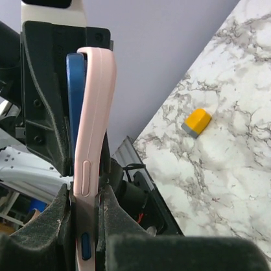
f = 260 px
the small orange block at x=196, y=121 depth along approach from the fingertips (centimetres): 28.5
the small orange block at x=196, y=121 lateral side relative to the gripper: right
